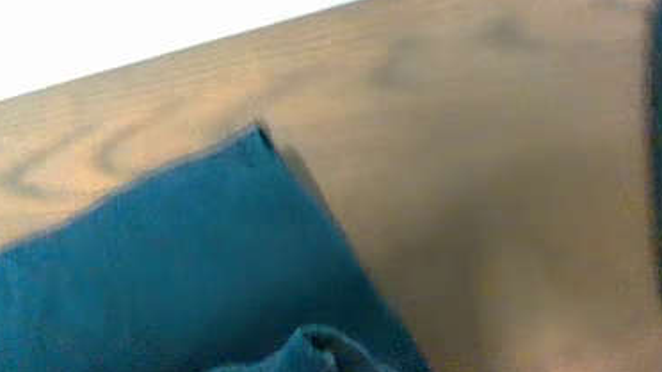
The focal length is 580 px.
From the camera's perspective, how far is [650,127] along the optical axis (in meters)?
0.395

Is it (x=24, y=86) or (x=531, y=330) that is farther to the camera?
(x=24, y=86)

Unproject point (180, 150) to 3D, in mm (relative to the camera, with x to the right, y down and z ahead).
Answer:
(-122, -29, 458)

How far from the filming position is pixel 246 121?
45.7cm

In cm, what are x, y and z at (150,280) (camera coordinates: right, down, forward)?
(-13.2, 6.9, 40.7)

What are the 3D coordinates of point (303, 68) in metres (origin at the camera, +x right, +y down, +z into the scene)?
(-0.024, -0.094, 0.470)

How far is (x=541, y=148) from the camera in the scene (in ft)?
1.322

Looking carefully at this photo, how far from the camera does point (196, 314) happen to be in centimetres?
38.9

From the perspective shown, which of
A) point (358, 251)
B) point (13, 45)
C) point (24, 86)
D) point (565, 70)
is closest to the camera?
point (358, 251)

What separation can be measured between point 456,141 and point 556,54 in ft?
0.318

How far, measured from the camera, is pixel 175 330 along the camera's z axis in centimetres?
38.7

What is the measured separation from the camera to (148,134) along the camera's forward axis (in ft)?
1.546

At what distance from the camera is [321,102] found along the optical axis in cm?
45.2

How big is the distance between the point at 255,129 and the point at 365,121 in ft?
0.283

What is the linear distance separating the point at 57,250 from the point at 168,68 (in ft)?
0.595

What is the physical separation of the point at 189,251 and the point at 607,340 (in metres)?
0.273

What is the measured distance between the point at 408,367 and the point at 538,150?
0.556ft

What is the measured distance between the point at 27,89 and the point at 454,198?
40.2cm

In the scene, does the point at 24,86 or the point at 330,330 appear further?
the point at 24,86

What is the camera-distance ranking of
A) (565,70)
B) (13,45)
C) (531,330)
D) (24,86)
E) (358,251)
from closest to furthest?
1. (531,330)
2. (358,251)
3. (565,70)
4. (13,45)
5. (24,86)

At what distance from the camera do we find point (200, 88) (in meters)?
0.482

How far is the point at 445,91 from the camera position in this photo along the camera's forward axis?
43.6 centimetres

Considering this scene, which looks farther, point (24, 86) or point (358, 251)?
point (24, 86)
